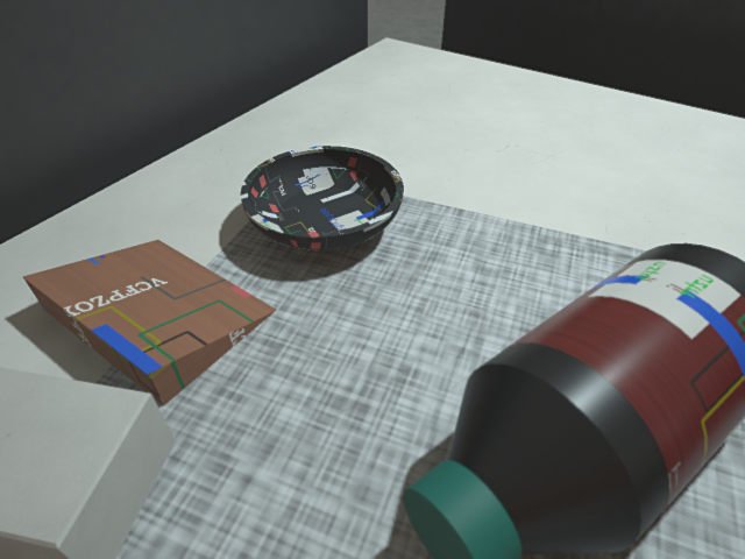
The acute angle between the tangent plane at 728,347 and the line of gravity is 57°.
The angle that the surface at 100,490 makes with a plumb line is 1°.
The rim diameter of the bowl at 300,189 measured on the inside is 7.5 cm.
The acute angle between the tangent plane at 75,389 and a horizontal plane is 0°.
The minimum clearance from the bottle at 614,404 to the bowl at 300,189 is 9.2 cm.
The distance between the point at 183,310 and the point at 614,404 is 16.7 cm.
